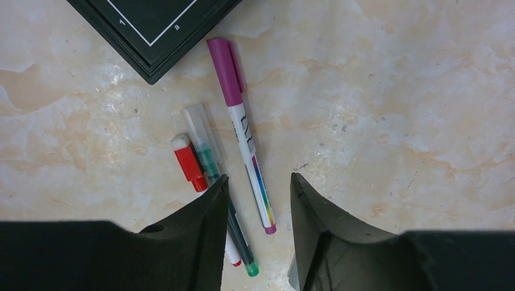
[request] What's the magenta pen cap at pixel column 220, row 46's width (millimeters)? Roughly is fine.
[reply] Close to 15 millimeters.
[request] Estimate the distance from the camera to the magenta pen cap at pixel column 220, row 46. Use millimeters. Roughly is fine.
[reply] Somewhere near 156 millimeters.
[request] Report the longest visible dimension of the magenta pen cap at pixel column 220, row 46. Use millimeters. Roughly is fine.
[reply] close to 40 millimeters
